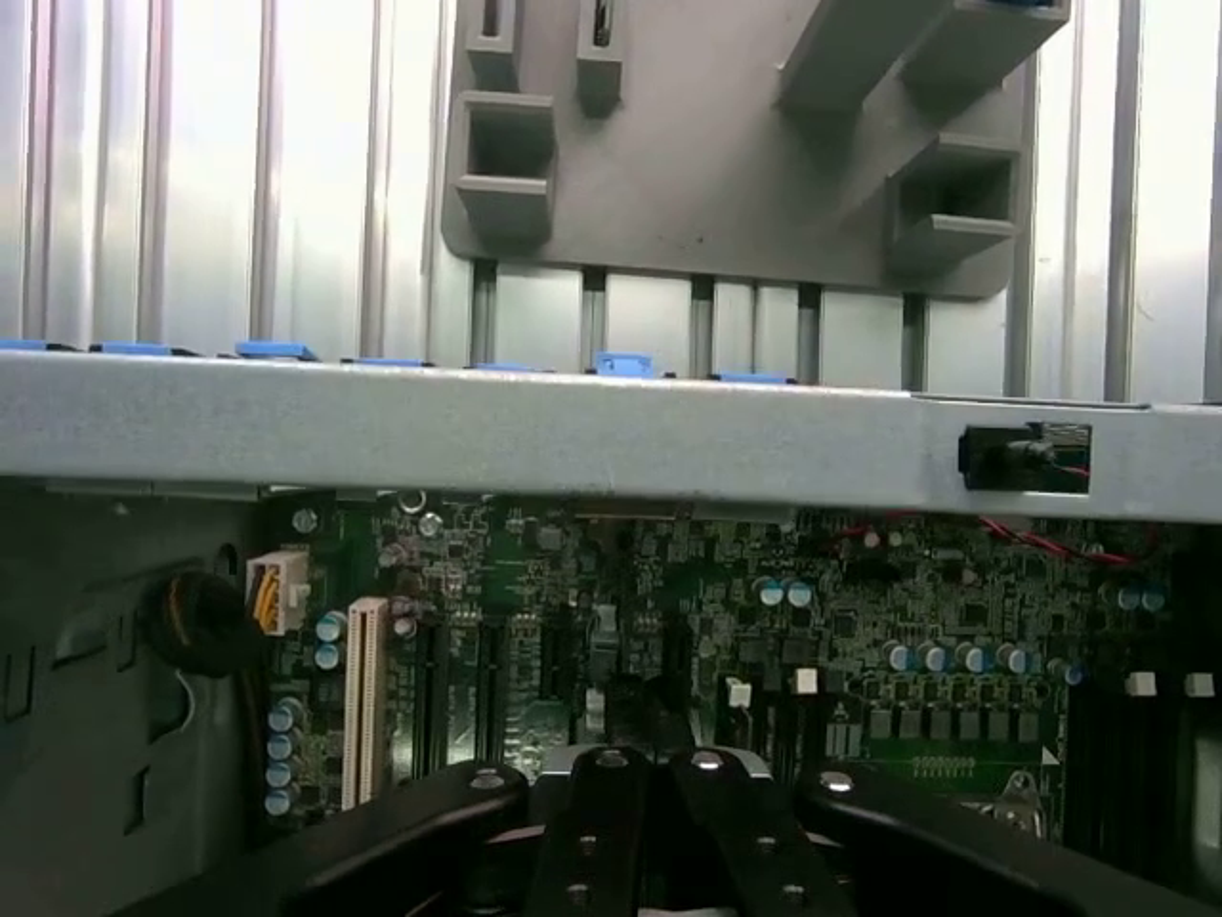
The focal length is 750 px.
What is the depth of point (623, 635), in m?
0.255
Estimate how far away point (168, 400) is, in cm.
10.1
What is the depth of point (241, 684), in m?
0.241
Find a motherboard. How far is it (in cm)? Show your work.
Location: (506, 629)
Opposite edges: (274, 657), (1125, 670)
Apparent size = sqrt((1125 - 274)^2 + (670 - 657)^2) = 851 px
True size ≈ 29.0 cm
Depth = focal length * true size / apparent size = 750 * 29.0 / 851 = 25.6 cm
